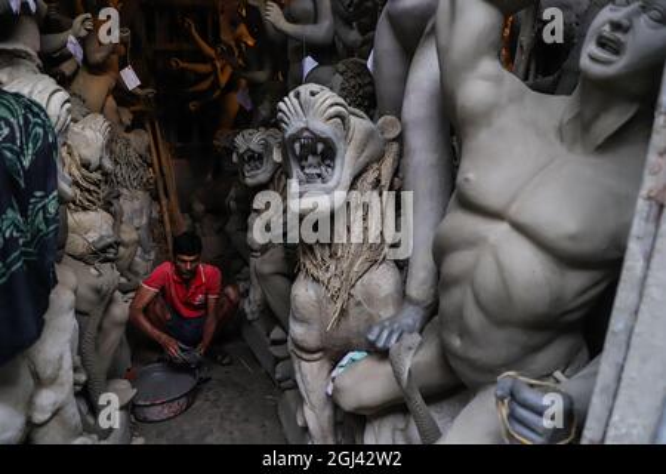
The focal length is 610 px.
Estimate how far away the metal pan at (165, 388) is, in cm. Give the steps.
Endpoints: (133, 384), (198, 384)
Actual size: about 28.5 cm
Size in pixels = 198 - 133 = 65 px
Distance from the camera = focal length * actual size / size in pixels = 610 * 28.5 / 65 = 267.5 cm
